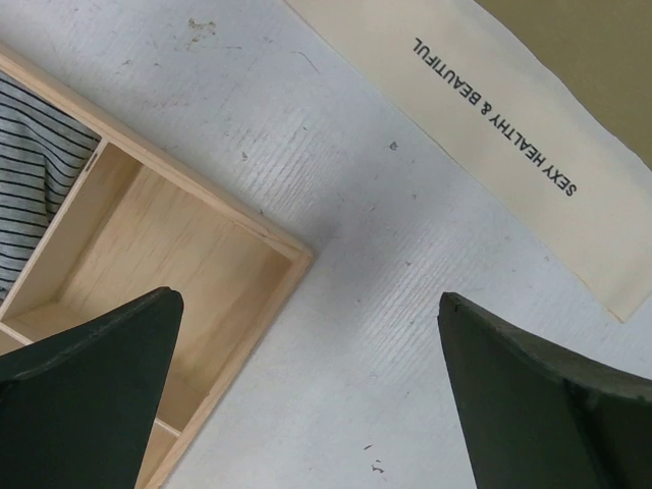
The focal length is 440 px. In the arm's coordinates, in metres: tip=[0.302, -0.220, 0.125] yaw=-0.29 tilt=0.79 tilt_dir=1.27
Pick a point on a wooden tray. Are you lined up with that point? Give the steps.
Wooden tray: pixel (149, 229)
Going straight down, the gripper lands at: (313, 260)
Error right in the picture: about -0.095 m
Error up in the picture: about 0.019 m
Picture right, in the arm's axes = (cos(yaw), sin(yaw)) = (cos(-0.29), sin(-0.29)) = (0.958, -0.286)
Picture up, in the arm's axes = (-sin(yaw), cos(yaw)) = (0.286, 0.958)
Move = error right * picture right + error up * picture up = -0.095 * (0.958, -0.286) + 0.019 * (0.286, 0.958) = (-0.086, 0.045) m
Target = tip + move = (0.302, -0.220) + (-0.086, 0.045) = (0.216, -0.175) m
Distance to move = sqrt((-0.086)^2 + 0.045^2) = 0.097 m
Lined up (within 0.02 m)? 0.097 >= 0.02, so no
